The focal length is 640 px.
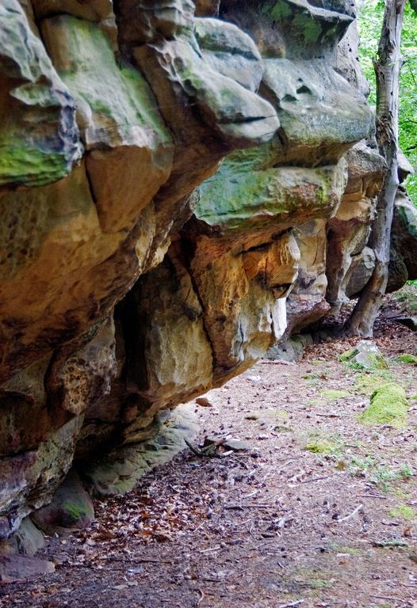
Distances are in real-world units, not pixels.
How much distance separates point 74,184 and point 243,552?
4849mm

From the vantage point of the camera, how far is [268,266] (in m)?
8.01

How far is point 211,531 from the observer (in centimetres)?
764

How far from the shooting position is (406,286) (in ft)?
82.1

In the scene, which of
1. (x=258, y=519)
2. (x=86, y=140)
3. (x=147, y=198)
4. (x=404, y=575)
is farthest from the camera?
(x=258, y=519)

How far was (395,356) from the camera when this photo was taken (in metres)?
17.0

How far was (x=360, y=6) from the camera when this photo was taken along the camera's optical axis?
2241cm

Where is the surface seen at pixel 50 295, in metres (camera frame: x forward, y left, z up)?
(4.52, 1.12, 0.06)

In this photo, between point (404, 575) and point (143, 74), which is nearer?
point (143, 74)

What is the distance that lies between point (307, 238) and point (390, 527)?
31.3ft

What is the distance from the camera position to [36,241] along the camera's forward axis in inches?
154

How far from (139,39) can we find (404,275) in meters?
17.6

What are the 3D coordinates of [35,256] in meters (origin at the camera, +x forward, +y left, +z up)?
(4.01, 1.09, 0.30)

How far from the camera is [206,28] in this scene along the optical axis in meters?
4.91

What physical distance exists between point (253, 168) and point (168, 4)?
2.57 meters

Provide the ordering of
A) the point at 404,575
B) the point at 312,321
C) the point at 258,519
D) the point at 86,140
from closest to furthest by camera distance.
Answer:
1. the point at 86,140
2. the point at 404,575
3. the point at 258,519
4. the point at 312,321

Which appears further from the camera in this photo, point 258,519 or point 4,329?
point 258,519

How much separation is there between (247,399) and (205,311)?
582 centimetres

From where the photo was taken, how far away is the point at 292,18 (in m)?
6.72

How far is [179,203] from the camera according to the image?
16.3 feet

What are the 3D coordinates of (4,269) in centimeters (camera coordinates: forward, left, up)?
(398, 127, 22)

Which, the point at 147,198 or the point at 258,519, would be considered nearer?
the point at 147,198

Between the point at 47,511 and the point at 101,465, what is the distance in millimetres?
1462
